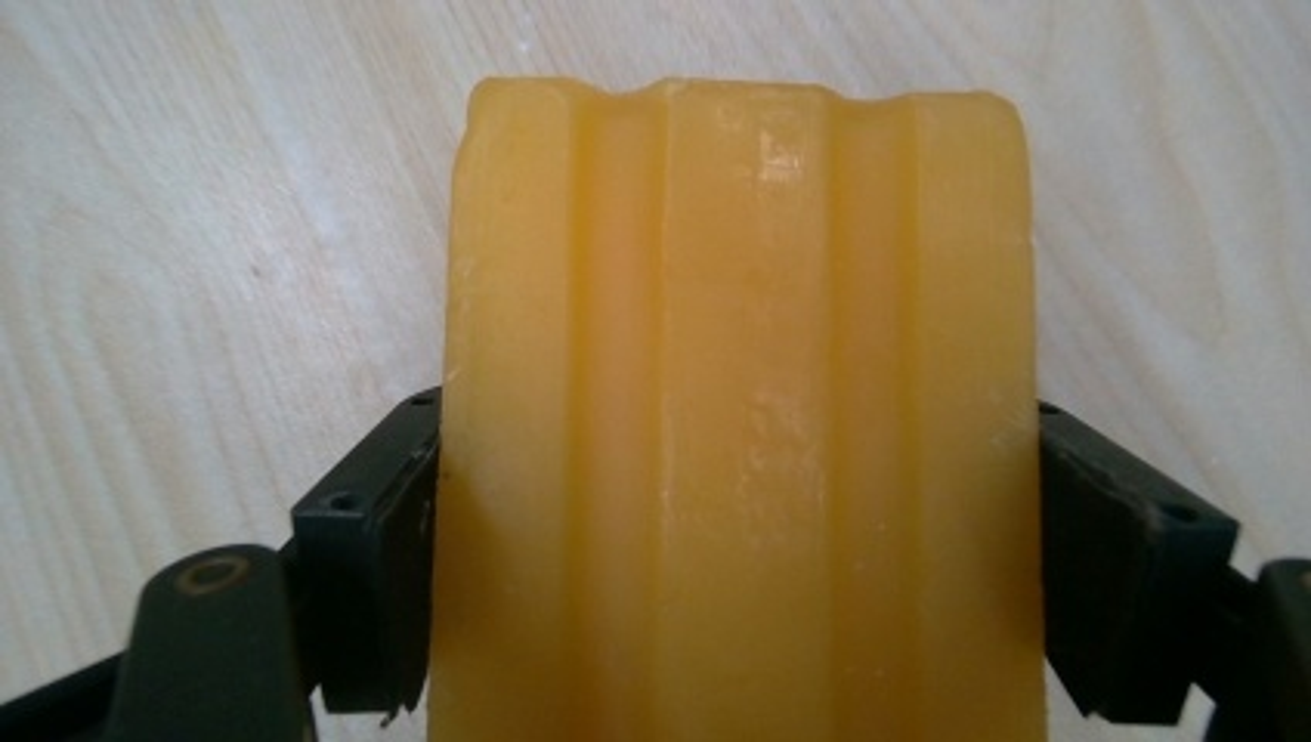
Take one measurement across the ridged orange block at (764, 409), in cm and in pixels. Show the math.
True size ≈ 6.9 cm
Edges: (443, 409), (1034, 409)
Size in pixels = 1034 − 443 = 591 px
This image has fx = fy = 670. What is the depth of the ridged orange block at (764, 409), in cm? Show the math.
Depth = focal length × true size ÷ size in pixels = 670 × 6.9 ÷ 591 = 7.8 cm
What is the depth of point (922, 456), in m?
0.077
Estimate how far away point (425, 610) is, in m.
0.075
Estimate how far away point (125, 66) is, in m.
0.115
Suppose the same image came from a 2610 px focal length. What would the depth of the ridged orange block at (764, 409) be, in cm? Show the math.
Depth = focal length × true size ÷ size in pixels = 2610 × 6.9 ÷ 591 = 30.5 cm
